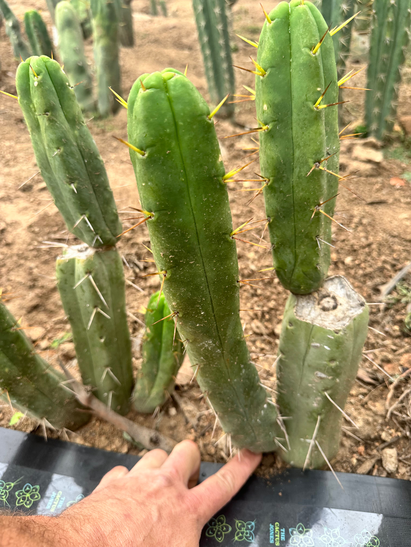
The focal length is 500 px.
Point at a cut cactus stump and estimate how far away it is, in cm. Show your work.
Location: (319, 367)
Edge pixels: (303, 466), (332, 277)
Size in the image = sqrt((332 - 303)**2 + (466 - 277)**2) = 191 px
Physical size ~ 15.0 cm
Distance = focal length * physical size / size in the image = 500 * 15.0 / 191 = 39.3 cm
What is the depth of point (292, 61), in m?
0.303
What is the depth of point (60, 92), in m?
0.357
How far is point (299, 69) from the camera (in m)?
0.302
